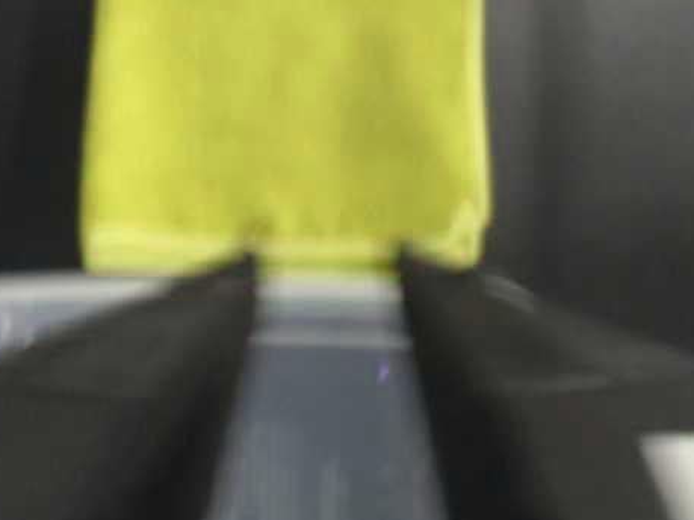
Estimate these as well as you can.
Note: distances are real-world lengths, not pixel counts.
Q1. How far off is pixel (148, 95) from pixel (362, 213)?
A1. Straight line: 91 mm.

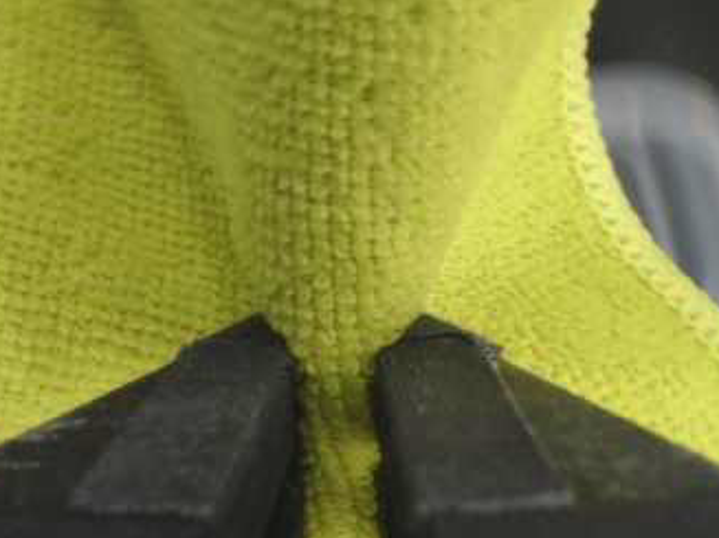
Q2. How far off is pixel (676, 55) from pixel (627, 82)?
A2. Straight line: 14 mm.

